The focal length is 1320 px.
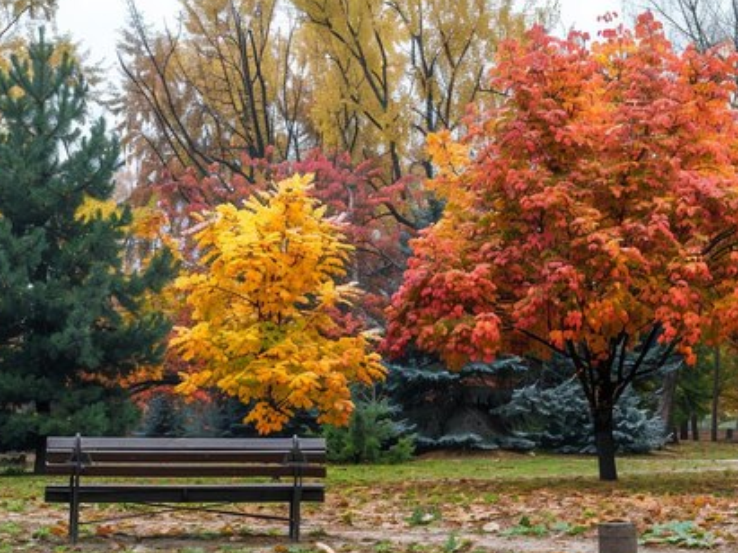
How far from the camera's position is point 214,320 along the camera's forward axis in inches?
882

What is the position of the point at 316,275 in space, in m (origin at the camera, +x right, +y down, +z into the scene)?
(-0.88, -0.01, 22.24)

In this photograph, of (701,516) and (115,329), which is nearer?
(701,516)

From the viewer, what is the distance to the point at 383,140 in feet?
122

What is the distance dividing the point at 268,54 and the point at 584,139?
21.9 metres

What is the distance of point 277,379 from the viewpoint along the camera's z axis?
2166 centimetres

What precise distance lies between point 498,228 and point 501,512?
6078mm

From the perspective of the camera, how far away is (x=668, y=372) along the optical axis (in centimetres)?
3510

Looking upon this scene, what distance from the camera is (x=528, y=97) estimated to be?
1756 centimetres

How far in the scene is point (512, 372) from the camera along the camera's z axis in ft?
102

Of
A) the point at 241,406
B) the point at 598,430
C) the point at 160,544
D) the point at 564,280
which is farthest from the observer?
the point at 241,406

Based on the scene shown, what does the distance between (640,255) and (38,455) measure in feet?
39.8

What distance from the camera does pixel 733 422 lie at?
70849mm

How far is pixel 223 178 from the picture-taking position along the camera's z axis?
37.7 m

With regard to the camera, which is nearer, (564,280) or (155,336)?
(564,280)

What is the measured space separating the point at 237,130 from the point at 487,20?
31.5 ft

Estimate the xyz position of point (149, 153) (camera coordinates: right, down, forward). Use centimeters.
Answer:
(-699, -393, 4233)

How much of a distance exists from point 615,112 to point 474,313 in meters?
3.32

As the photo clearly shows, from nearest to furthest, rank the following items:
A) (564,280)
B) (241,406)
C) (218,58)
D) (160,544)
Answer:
(160,544) → (564,280) → (241,406) → (218,58)

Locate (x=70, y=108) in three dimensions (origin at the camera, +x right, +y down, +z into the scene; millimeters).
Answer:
(-5640, -3179, 25185)

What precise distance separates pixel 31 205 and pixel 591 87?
37.5 feet

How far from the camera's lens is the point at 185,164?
39644 millimetres

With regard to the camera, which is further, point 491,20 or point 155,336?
point 491,20
